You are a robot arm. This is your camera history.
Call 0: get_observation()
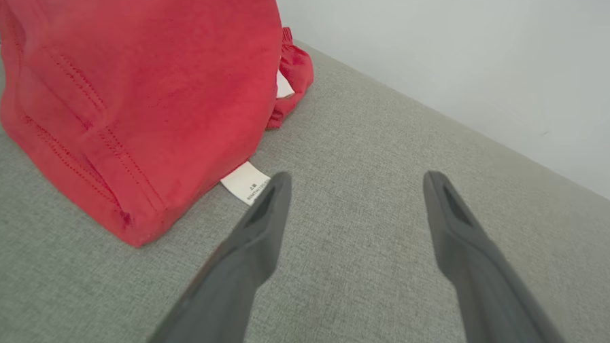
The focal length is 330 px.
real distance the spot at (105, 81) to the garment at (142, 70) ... 2.1 centimetres
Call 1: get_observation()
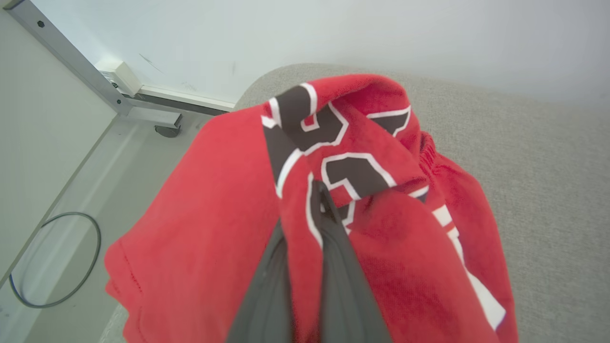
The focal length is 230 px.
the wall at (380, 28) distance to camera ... 34.0 centimetres
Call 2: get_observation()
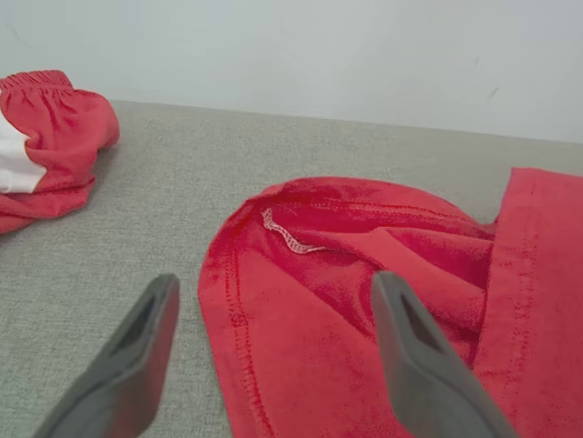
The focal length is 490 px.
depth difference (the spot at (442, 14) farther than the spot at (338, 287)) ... 36.0 centimetres
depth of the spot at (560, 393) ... 17.4 centimetres
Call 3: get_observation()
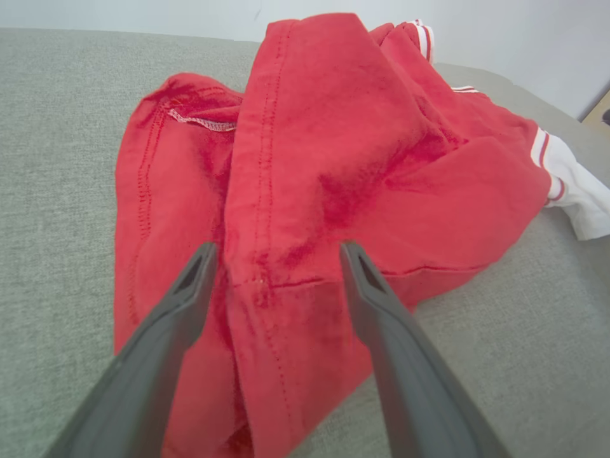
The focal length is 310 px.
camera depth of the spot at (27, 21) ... 38.8 centimetres
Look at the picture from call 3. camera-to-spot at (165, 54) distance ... 27.9 centimetres
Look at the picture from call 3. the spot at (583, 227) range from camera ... 24.5 centimetres
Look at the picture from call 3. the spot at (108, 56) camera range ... 24.7 centimetres
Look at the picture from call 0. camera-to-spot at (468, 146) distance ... 36.7 centimetres
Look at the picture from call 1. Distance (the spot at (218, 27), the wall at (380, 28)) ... 28.9 centimetres
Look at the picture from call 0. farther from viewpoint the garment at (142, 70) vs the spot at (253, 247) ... the garment at (142, 70)
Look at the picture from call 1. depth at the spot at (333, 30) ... 36.3 centimetres
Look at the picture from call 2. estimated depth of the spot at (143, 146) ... 36.0 centimetres
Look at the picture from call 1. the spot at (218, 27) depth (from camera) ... 41.3 centimetres
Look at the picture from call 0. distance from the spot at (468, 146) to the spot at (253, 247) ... 35.6 centimetres
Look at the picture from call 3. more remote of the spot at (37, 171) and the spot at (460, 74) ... the spot at (460, 74)
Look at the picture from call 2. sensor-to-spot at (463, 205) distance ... 31.5 centimetres
